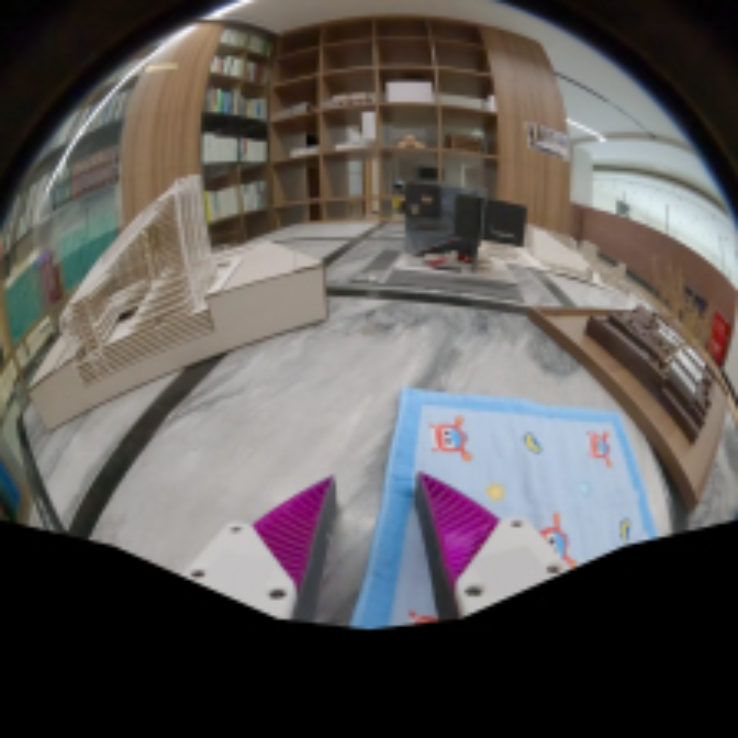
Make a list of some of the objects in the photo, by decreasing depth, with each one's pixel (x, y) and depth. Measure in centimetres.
- black computer monitor: [469, 209]; 50.3 cm
- black computer monitor: [505, 222]; 49.3 cm
- light blue towel: [571, 472]; 18.7 cm

